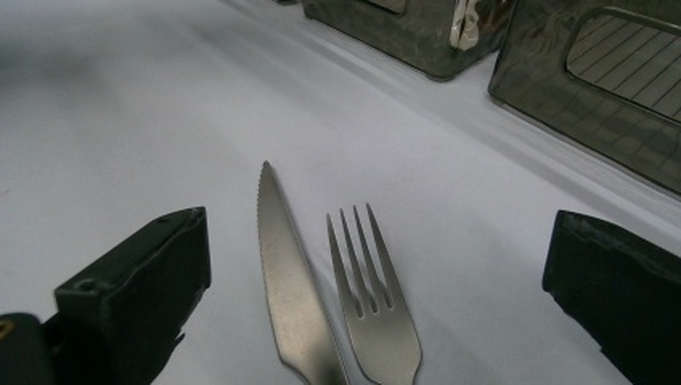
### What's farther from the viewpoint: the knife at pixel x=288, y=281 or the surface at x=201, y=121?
surface at x=201, y=121

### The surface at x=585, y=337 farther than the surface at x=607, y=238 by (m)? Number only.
0.051

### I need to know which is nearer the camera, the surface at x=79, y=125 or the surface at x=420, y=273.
surface at x=420, y=273

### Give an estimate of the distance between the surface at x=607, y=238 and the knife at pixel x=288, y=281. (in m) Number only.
0.106

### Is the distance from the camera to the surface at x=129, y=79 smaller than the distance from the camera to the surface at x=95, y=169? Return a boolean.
false

